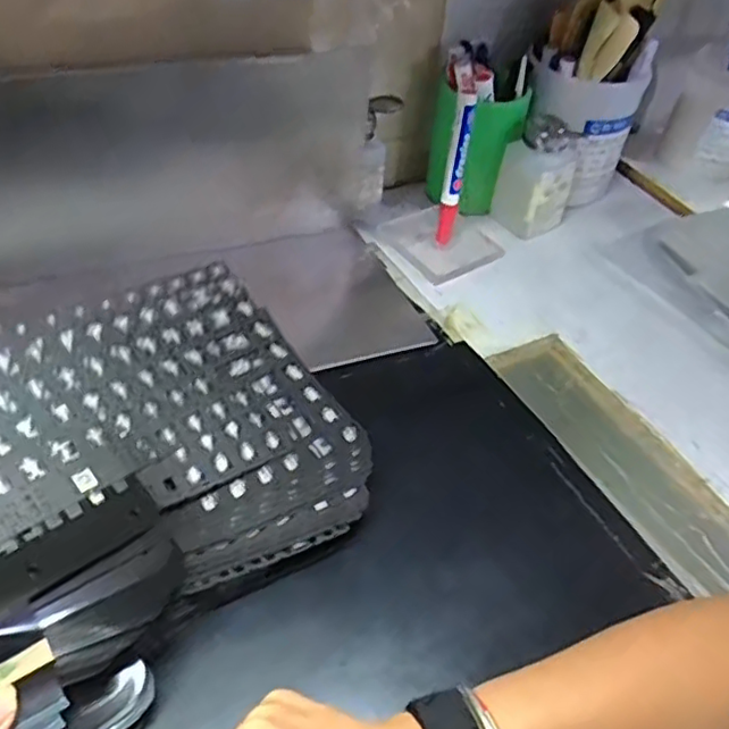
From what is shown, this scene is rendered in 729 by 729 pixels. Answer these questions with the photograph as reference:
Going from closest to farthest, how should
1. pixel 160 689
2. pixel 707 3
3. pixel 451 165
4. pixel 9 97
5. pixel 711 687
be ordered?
pixel 711 687 < pixel 160 689 < pixel 9 97 < pixel 451 165 < pixel 707 3

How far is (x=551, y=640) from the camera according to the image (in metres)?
0.395

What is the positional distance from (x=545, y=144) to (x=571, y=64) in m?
0.084

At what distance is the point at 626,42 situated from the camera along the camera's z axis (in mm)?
623

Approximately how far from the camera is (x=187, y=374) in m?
0.434

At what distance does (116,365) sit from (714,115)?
0.698 m

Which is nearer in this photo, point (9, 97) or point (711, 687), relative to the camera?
point (711, 687)

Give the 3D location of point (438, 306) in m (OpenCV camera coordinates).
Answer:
(0.065, -0.051, 0.615)

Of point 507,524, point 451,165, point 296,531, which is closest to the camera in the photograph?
point 296,531

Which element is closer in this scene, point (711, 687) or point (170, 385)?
point (711, 687)

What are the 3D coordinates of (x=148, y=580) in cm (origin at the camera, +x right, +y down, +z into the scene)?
(-10.8, 10.8, 35.0)

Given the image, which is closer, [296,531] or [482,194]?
[296,531]

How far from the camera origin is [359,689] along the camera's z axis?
37.7cm

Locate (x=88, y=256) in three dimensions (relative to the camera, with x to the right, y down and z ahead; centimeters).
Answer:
(-22.9, -9.0, 58.0)

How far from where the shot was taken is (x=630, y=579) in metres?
0.432

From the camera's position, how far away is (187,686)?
0.367 meters

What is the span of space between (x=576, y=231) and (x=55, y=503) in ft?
1.854

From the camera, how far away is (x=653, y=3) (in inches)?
26.55

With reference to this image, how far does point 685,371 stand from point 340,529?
339mm

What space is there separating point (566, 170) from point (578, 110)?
0.197ft

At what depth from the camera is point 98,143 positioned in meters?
0.553

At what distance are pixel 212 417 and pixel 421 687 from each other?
0.195m

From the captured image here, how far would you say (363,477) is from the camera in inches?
17.36
